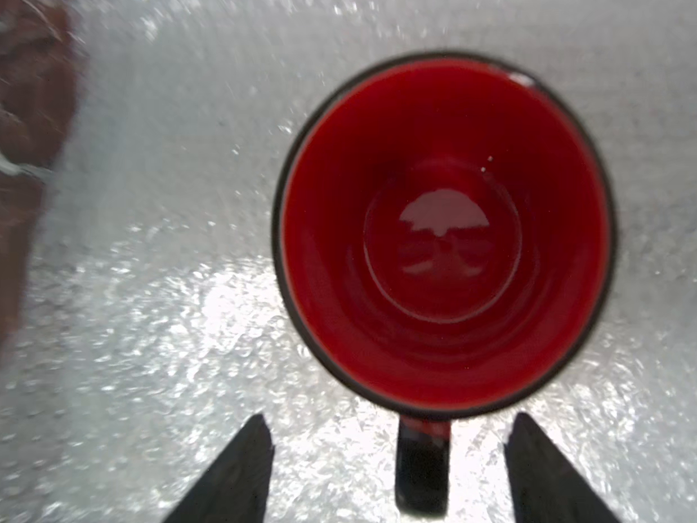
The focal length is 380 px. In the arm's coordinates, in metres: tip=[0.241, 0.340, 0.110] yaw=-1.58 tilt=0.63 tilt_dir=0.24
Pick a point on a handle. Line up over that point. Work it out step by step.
Handle: at (421, 469)
Spot straight below the gripper: (394, 419)
Gap right in the picture ≈ 0.008 m
Gap up in the picture ≈ -0.012 m
Picture right, in the arm's axes = (cos(yaw), sin(yaw)) = (cos(-1.58), sin(-1.58)) = (-0.009, -1.000)
Picture up, in the arm's axes = (-sin(yaw), cos(yaw)) = (1.000, -0.009)
Move = gap right × picture right + gap up × picture up = 0.008 × (-0.009, -1.000) + (-0.012) × (1.000, -0.009) = (-0.012, -0.008) m
Target = tip + move = (0.241, 0.340) + (-0.012, -0.008) = (0.229, 0.332) m
Distance to move = √((-0.012)² + (-0.008)²) = 0.014 m
Already lined up (within 0.02 m)? 0.014 < 0.02, so yes
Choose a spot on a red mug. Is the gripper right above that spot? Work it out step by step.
Red mug: at (445, 234)
Spot straight below the gripper: (394, 419)
Gap right in the picture ≈ 0.013 m
Gap up in the picture ≈ 0.054 m
Picture right, in the arm's axes = (cos(yaw), sin(yaw)) = (cos(-1.58), sin(-1.58)) = (-0.009, -1.000)
Picture up, in the arm's axes = (-sin(yaw), cos(yaw)) = (1.000, -0.009)
Move = gap right × picture right + gap up × picture up = 0.013 × (-0.009, -1.000) + 0.054 × (1.000, -0.009) = (0.054, -0.013) m
Target = tip + move = (0.241, 0.340) + (0.054, -0.013) = (0.295, 0.327) m
Distance to move = √(0.054² + (-0.013)²) = 0.056 m
Lined up (within 0.02 m)? 0.056 ≥ 0.02, so no
